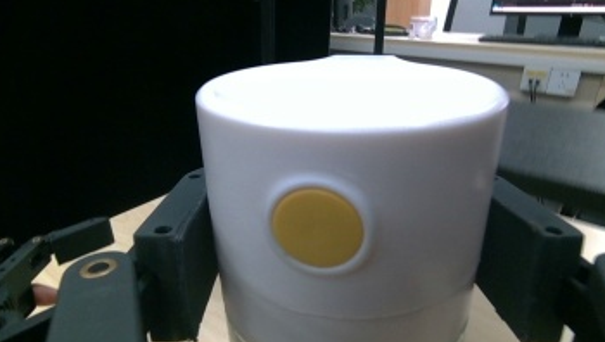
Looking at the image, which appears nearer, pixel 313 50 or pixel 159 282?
pixel 159 282

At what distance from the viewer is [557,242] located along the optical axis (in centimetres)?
6.8

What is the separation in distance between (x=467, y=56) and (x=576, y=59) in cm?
33.4

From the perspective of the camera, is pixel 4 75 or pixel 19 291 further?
pixel 4 75

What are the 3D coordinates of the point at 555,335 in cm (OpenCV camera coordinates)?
(5.0, 3.3, 7.4)

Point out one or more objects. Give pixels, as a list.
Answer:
- jar (351, 175)

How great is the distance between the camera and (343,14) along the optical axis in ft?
7.08

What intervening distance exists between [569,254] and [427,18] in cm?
181.3

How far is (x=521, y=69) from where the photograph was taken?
1.29 metres

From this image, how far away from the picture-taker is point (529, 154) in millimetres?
282

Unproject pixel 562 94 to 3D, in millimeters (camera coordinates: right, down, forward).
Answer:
(867, -257, 1235)

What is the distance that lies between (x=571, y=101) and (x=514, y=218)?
1.47 metres

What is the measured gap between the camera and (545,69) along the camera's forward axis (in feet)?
4.07

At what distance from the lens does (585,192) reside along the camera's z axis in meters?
0.23

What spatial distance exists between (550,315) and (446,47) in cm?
150.9

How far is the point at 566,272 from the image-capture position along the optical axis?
0.229 ft

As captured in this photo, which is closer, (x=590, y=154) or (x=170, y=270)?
(x=170, y=270)

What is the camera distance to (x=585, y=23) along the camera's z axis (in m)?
1.48
